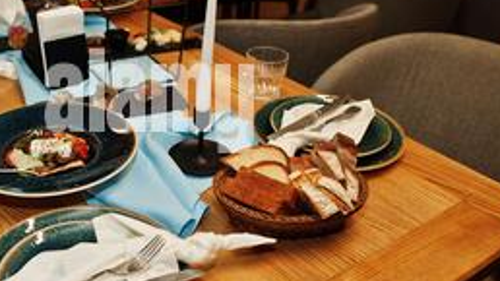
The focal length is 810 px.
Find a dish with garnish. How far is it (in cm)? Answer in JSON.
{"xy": [49, 150], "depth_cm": 116.8}
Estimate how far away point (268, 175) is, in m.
1.078
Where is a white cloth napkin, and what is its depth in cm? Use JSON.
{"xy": [80, 268], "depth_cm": 95.0}
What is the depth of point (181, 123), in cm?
130.9
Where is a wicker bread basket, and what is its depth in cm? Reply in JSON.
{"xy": [281, 221], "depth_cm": 100.7}
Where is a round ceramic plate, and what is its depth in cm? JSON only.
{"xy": [47, 241], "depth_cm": 100.9}
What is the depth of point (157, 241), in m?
0.978
